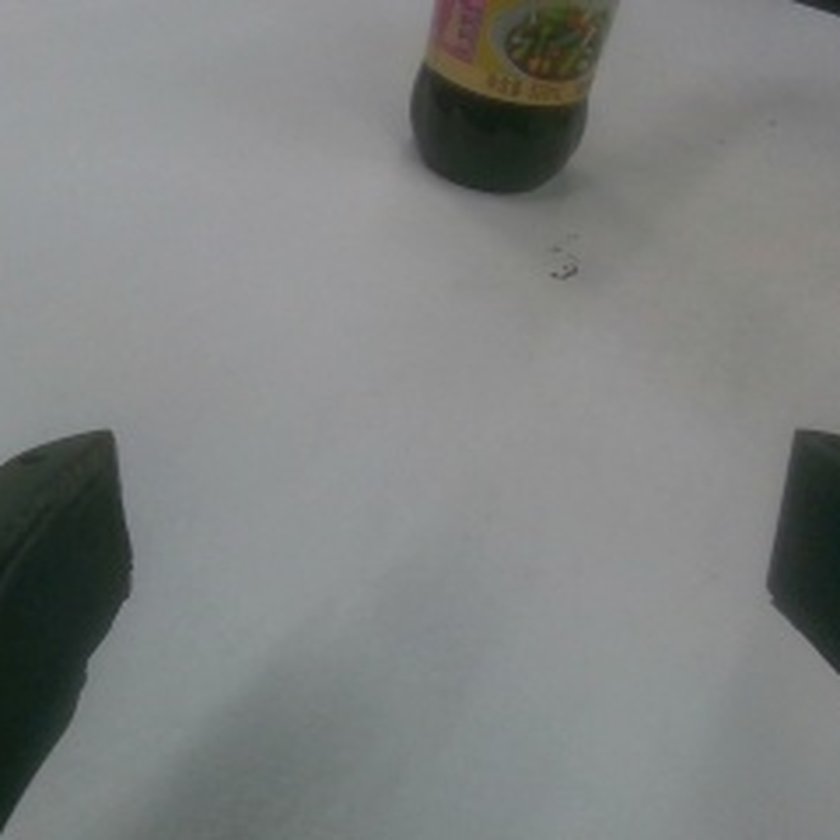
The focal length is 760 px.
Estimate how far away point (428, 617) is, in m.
0.159
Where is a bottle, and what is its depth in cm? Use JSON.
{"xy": [505, 75], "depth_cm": 24.7}
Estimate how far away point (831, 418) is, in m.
0.222
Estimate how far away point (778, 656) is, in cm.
16.3
